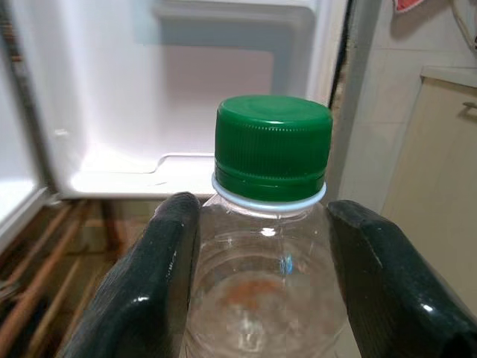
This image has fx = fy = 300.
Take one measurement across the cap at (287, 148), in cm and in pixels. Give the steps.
Actual size ≈ 2.9 cm
Endpoints: (214, 145), (329, 151)
Apparent size = √((329 − 214)² + (151 − 145)²) = 115 px
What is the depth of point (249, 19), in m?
0.370
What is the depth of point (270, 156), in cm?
6.8
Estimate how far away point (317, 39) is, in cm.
37.9
